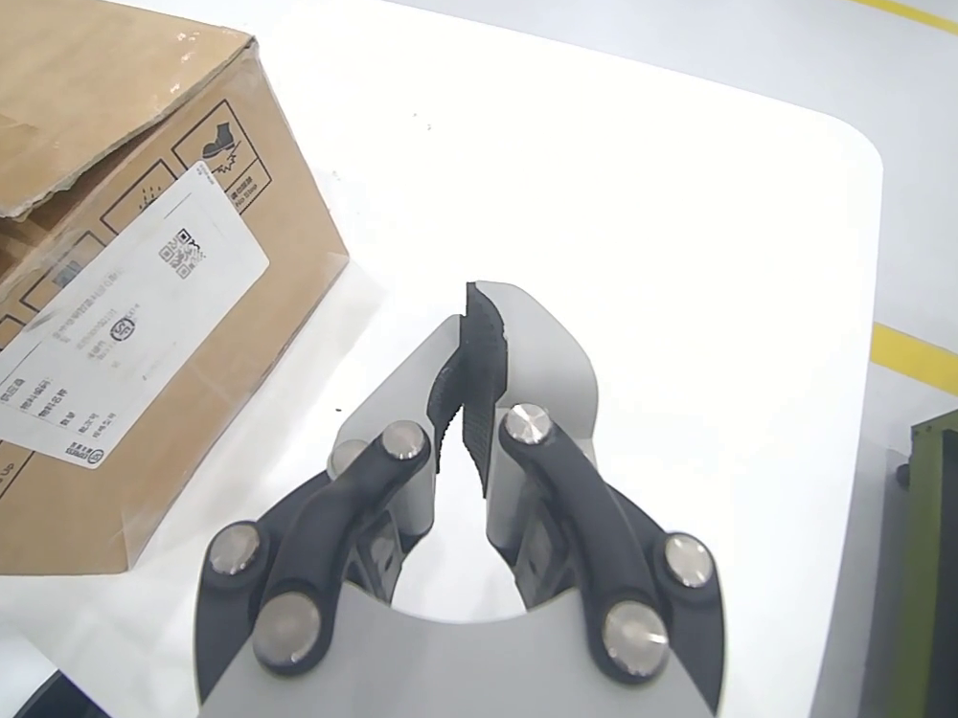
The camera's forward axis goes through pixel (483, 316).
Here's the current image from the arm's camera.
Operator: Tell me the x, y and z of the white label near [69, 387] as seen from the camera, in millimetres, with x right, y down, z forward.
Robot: (-161, 26, 181)
